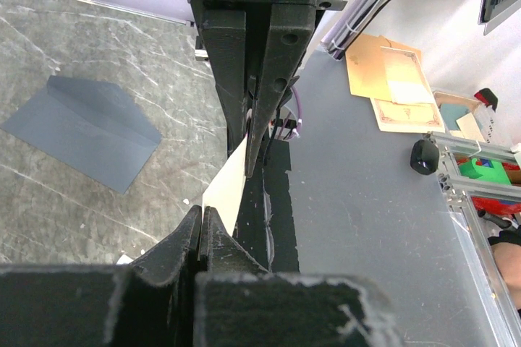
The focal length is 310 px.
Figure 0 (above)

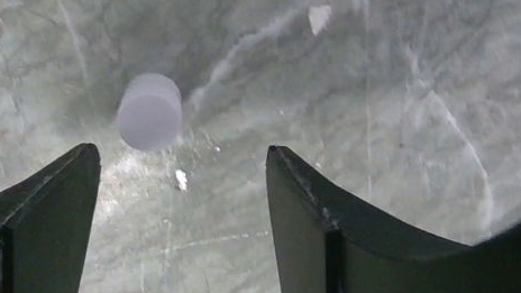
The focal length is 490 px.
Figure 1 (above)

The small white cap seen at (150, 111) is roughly 2 cm across.
